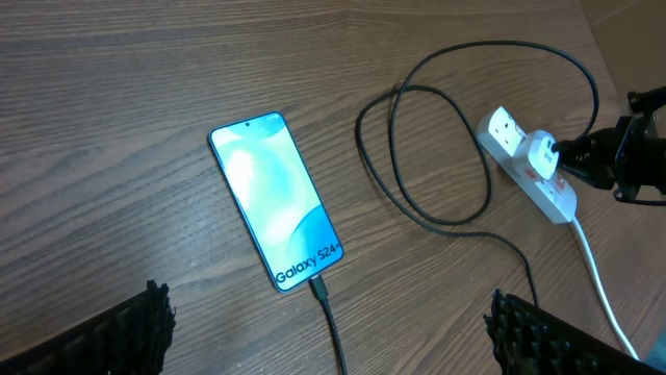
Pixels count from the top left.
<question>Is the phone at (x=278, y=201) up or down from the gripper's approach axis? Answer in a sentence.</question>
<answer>In the tool frame, the vertical direction toward the phone at (x=278, y=201) is down.</answer>
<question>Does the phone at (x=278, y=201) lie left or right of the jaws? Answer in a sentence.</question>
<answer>The side of the gripper that the phone at (x=278, y=201) is on is the left.</answer>
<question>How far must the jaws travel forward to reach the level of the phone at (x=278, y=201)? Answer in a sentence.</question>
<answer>The along-axis distance from the fingertips to the phone at (x=278, y=201) works out to 0.204 meters.</answer>
